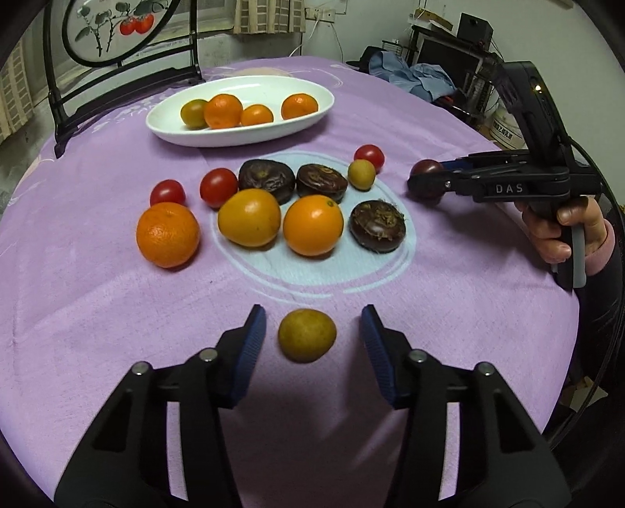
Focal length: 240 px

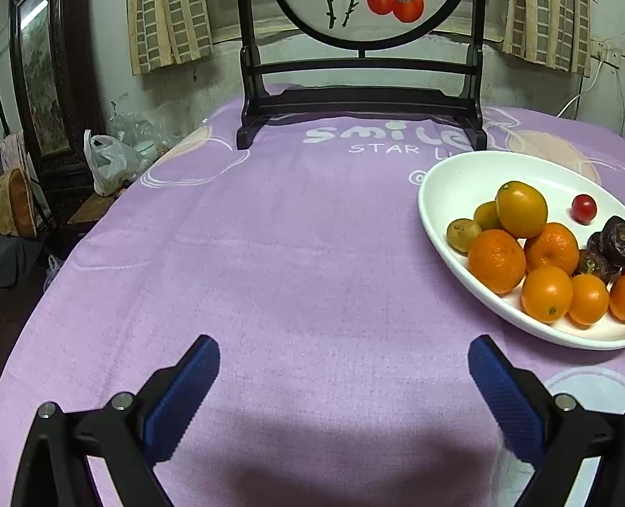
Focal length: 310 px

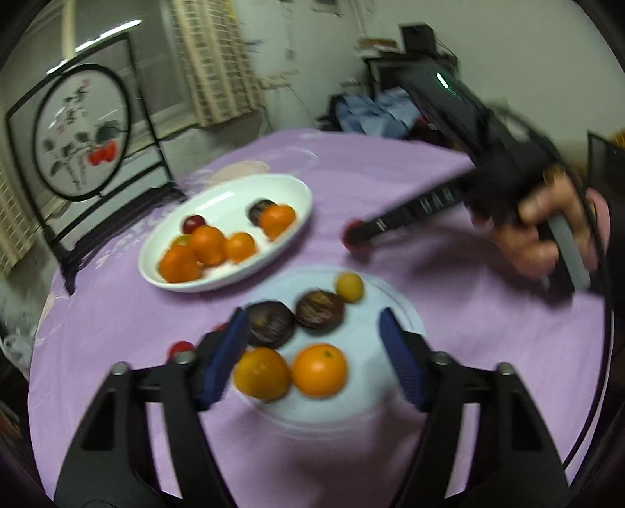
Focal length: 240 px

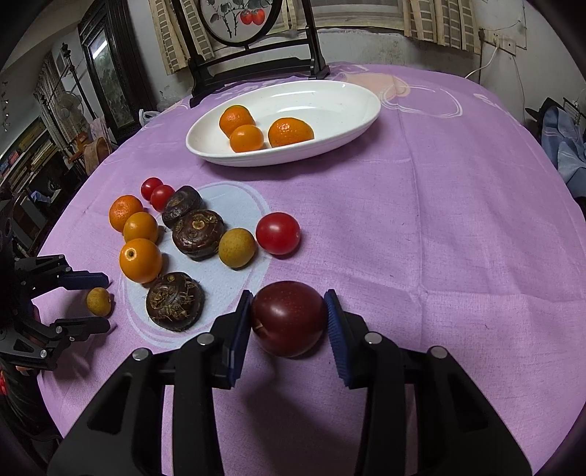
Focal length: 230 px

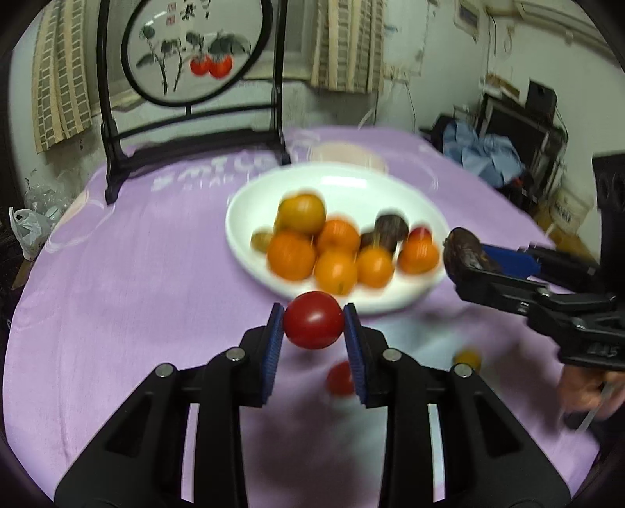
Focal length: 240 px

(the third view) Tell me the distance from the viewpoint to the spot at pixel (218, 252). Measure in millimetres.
247

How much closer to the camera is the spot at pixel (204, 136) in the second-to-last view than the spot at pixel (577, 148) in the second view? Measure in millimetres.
65

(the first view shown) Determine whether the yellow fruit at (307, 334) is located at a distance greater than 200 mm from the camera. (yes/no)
No.

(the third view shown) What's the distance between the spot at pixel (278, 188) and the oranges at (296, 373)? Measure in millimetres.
296

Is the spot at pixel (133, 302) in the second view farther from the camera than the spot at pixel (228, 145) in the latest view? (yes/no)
No.

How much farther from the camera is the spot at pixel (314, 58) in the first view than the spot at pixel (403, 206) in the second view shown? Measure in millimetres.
293

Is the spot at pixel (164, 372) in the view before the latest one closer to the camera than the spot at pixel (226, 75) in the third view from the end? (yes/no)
Yes.

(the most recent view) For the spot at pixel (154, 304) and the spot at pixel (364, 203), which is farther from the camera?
spot at pixel (364, 203)

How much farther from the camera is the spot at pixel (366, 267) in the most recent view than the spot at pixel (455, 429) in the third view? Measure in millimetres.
160

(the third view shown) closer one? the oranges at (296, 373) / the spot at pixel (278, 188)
oranges at (296, 373)

